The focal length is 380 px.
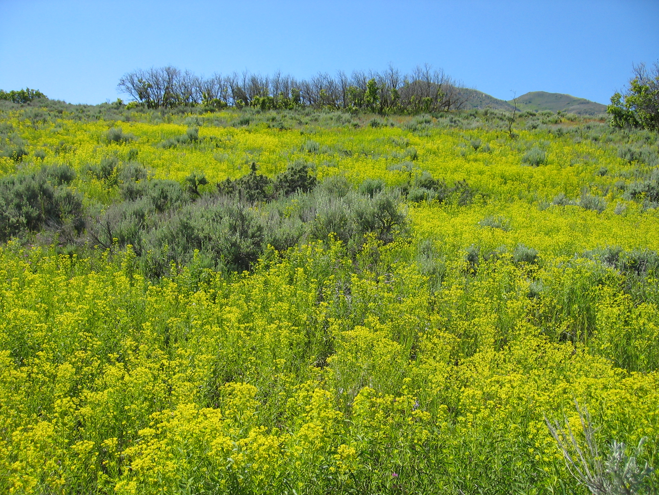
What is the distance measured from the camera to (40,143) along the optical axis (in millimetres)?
13672

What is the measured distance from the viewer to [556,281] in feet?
17.2

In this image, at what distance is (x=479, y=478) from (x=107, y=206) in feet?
29.3

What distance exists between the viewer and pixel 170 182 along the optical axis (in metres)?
9.81

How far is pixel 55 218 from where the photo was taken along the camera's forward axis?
7.85 m

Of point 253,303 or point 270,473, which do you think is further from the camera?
point 253,303

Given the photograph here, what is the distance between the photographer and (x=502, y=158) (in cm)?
1437

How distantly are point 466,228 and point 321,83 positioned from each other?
1731 inches

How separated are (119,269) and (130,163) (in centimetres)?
685

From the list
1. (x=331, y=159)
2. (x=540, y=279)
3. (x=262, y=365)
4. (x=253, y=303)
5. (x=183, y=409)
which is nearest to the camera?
(x=183, y=409)

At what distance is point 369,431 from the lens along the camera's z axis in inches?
93.7

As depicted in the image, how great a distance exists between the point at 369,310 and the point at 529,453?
8.61 ft

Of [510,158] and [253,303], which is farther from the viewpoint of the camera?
[510,158]

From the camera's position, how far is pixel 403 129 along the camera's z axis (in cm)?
1959

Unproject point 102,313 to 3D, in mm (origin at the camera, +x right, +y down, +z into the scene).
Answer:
(-2465, 709, 4137)

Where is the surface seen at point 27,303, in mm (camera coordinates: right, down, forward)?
(-3412, 632, 4316)

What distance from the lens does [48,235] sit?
280 inches

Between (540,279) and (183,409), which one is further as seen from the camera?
(540,279)

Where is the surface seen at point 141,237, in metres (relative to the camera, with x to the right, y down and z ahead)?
(-3.25, -0.17, 6.58)

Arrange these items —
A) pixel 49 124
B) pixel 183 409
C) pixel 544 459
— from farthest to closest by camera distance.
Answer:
1. pixel 49 124
2. pixel 183 409
3. pixel 544 459

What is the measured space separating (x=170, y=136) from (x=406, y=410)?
16.2 metres

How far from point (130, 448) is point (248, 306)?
8.24 ft

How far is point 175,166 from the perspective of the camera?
11891 millimetres
